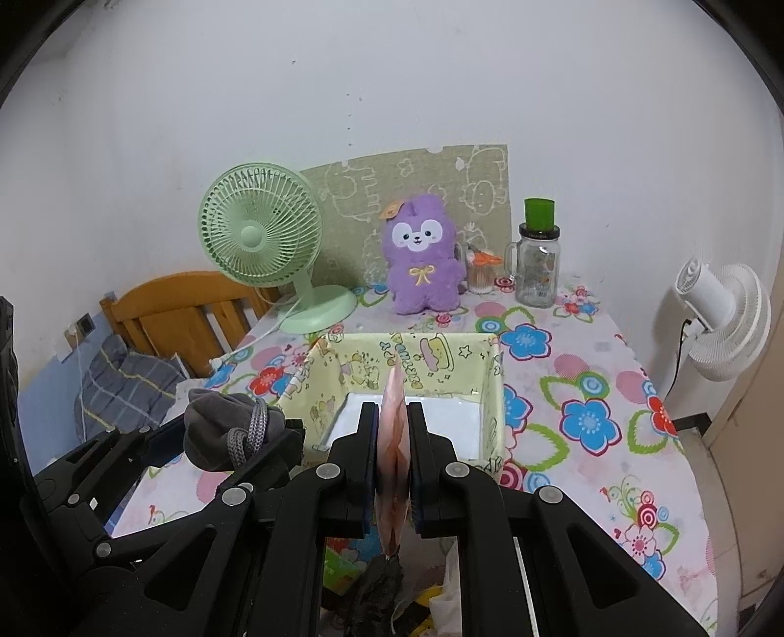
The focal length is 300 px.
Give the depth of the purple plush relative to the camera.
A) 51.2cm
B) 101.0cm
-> A
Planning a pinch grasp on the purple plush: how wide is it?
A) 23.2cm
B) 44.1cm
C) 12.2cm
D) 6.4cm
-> C
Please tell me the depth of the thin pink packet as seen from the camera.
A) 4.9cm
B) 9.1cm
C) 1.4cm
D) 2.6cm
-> B
